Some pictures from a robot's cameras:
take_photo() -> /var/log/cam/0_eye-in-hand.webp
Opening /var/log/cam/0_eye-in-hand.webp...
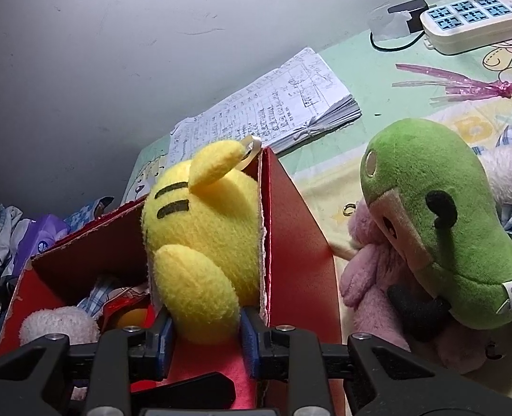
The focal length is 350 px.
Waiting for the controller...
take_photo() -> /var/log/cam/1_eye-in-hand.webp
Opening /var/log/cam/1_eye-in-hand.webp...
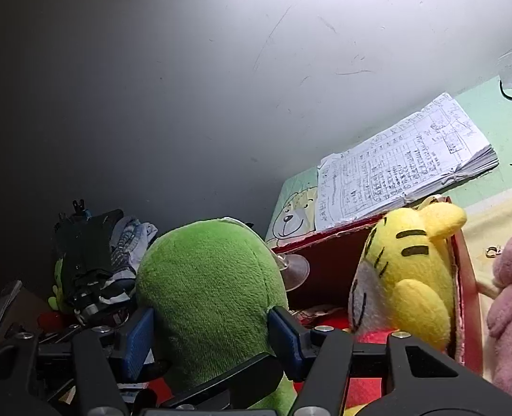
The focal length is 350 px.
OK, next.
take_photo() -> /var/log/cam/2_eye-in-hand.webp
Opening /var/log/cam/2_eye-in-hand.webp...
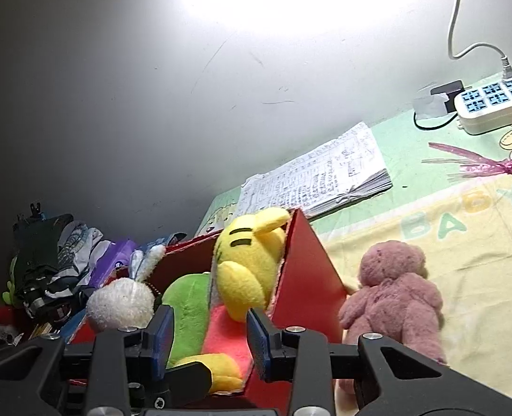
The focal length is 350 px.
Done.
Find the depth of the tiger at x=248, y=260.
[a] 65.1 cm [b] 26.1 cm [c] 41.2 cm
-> b
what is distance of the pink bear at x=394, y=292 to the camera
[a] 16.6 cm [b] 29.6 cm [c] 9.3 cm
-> b
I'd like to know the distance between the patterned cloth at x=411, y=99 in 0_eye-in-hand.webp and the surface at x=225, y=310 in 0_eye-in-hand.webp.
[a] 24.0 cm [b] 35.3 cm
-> b
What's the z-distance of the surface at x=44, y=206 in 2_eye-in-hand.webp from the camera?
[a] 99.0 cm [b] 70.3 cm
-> a
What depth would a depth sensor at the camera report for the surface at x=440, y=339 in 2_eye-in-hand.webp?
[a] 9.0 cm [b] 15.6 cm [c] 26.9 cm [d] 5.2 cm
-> c
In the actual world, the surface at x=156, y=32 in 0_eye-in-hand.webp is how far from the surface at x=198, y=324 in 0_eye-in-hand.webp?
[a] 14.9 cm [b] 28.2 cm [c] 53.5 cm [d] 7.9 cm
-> c
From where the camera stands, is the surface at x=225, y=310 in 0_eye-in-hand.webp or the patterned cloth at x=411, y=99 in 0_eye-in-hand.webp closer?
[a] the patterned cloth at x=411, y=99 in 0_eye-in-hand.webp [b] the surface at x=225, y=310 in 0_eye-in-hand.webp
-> b
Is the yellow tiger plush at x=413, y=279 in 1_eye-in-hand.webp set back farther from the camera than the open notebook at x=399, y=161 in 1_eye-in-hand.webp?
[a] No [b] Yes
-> a
